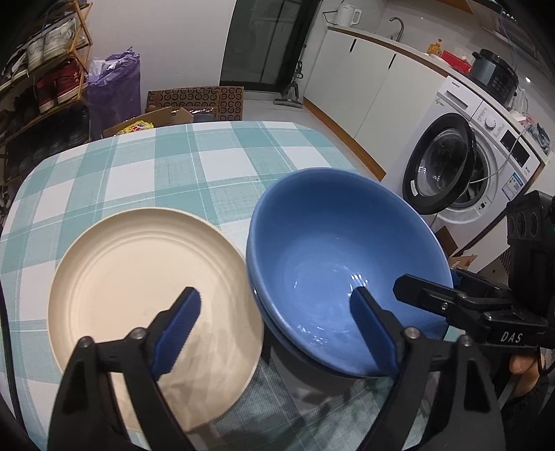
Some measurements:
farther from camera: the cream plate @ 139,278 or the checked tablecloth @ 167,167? checked tablecloth
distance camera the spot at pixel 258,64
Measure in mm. 1374
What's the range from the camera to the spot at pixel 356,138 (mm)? 1361
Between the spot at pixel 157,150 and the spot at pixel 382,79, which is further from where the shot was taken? spot at pixel 382,79
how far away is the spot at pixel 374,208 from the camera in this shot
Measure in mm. 197
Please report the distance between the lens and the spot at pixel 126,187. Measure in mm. 239
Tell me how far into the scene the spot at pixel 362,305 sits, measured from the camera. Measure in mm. 96
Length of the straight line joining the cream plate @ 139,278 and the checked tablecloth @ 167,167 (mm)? 179
